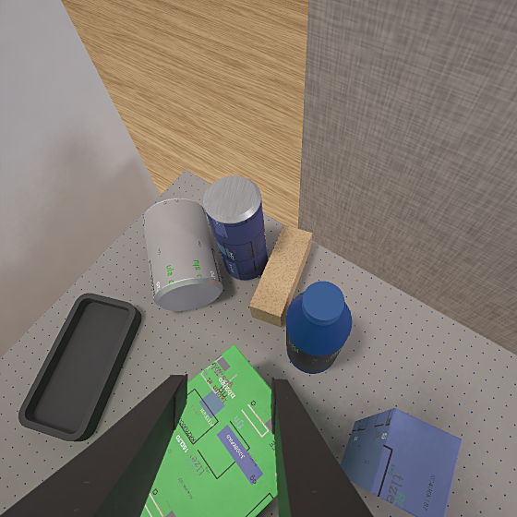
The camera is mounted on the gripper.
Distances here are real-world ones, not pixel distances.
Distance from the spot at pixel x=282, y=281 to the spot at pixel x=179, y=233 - 121mm
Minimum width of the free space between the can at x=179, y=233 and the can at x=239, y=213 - 6mm
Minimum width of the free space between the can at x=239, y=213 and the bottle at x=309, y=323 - 75mm
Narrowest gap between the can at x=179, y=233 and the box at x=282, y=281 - 36mm
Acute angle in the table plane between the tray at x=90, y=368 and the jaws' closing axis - 77°
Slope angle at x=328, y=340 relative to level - 64°
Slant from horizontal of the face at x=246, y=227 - 90°
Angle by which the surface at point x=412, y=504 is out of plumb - 90°
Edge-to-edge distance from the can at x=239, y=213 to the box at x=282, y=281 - 6mm
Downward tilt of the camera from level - 63°
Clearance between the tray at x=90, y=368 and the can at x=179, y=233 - 30mm
